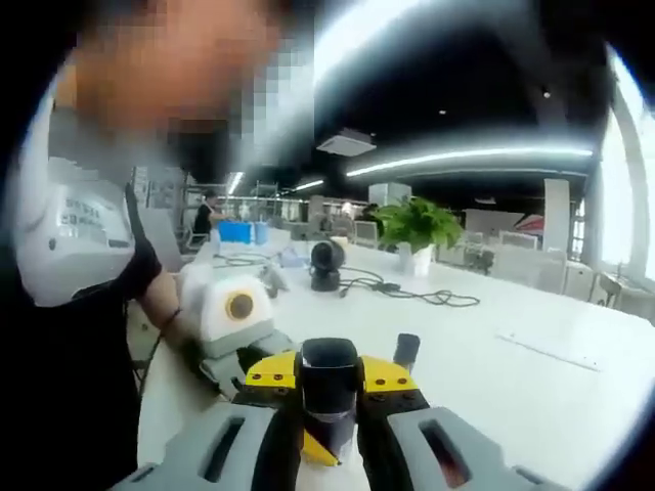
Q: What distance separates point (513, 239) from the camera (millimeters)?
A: It's about 1540 millimeters away.
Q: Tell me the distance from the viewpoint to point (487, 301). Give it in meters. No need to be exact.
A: Approximately 0.53 meters.
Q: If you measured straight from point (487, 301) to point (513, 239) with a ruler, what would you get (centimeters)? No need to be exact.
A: Best guess: 158 centimeters.
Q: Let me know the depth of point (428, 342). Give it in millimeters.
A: Looks like 338 millimeters.
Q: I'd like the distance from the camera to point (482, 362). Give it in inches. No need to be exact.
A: Looks like 10 inches.
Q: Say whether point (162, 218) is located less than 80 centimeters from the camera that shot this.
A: No
